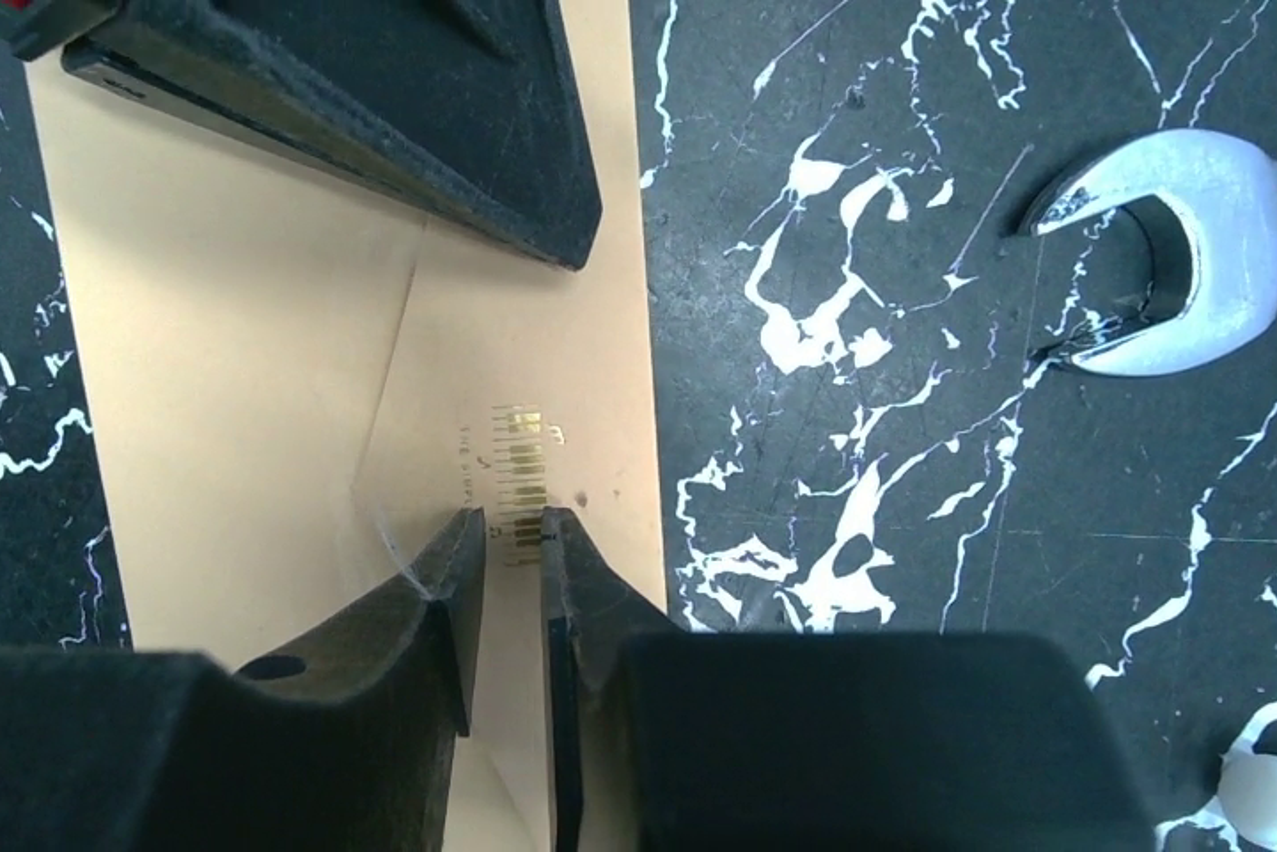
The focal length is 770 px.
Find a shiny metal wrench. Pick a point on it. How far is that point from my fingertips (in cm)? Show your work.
Where the fingertips would meet: at (508, 525), depth ≈ 14.9 cm
Shiny metal wrench: at (1208, 196), depth ≈ 13.2 cm
Ahead = object depth - fingertip depth = 13.2 - 14.9 = -1.7 cm
Right of the fingertips ≈ 12.2 cm
Down from the fingertips ≈ -5.9 cm
Distance = sqrt(ahead^2 + right^2 + down^2) = sqrt((-1.7)^2 + 12.2^2 + (-5.9)^2) = 13.7 cm
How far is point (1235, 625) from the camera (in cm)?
15.5
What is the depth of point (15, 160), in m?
0.144
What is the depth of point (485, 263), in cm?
14.4
